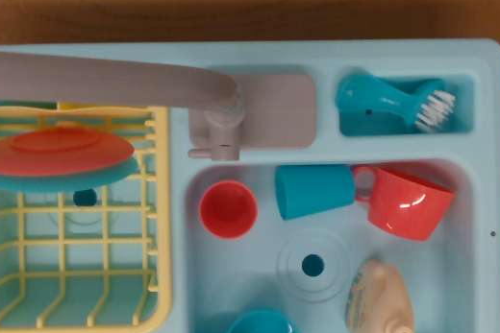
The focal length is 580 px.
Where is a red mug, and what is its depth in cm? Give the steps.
Pixel: (409, 205)
Edge pixels: (387, 231), (406, 174)
Size in pixels = sqrt((406 - 387)^2 + (231 - 174)^2) = 60 px
Actual size ≈ 4.3 cm
Distance from the camera = focal length * actual size / size in pixels = 580 * 4.3 / 60 = 41.6 cm
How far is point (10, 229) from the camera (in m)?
0.446
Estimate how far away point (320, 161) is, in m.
0.406
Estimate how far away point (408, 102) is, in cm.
40.5
